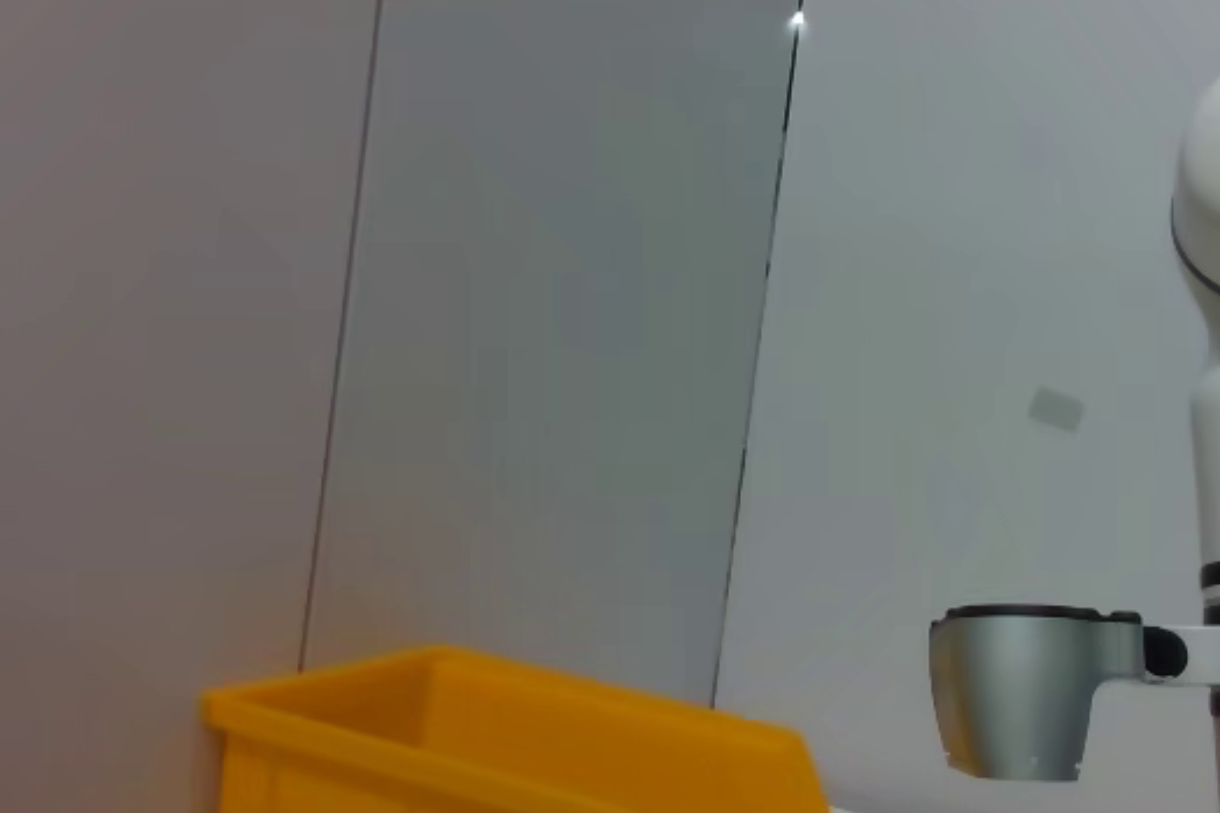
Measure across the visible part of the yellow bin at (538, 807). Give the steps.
Real span: about 22.7 cm
Opposite edges: (220, 795), (823, 795)
Span in pixels = 823 - 220 = 603 px
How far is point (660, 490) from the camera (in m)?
0.841
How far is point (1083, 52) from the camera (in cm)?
86.8
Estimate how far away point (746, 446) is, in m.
0.943
